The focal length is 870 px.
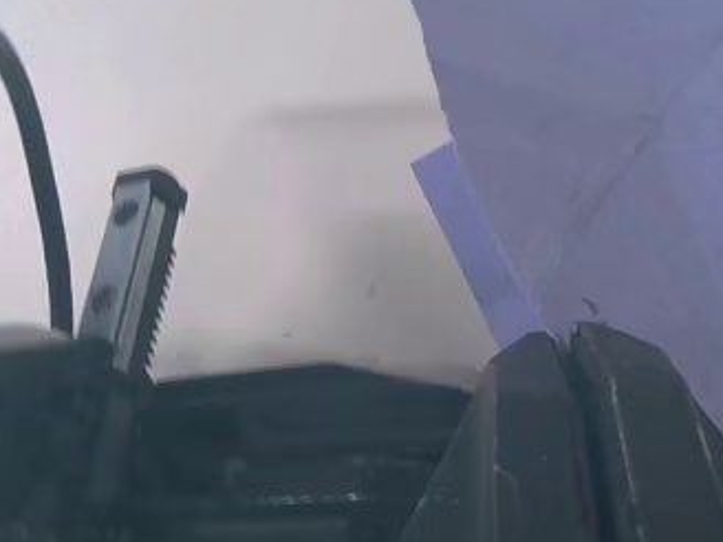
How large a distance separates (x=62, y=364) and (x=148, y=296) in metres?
0.02

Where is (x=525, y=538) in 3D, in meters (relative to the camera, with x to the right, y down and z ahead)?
(0.012, 0.019, 0.061)

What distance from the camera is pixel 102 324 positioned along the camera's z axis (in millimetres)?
157

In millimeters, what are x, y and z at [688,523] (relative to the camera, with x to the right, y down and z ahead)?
(24, 19, 61)

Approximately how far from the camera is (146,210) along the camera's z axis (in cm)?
16.8

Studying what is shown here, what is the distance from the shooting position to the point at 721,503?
0.206 feet

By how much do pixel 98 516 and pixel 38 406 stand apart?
0.066 feet

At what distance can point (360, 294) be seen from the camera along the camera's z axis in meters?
0.22

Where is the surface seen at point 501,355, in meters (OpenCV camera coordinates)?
(0.014, 0.009, 0.086)

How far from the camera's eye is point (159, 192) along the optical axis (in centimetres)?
17.2

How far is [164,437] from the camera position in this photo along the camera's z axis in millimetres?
153

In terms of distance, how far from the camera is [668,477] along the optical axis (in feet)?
0.21

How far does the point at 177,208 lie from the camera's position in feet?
0.57

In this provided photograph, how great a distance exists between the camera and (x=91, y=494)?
0.474 feet
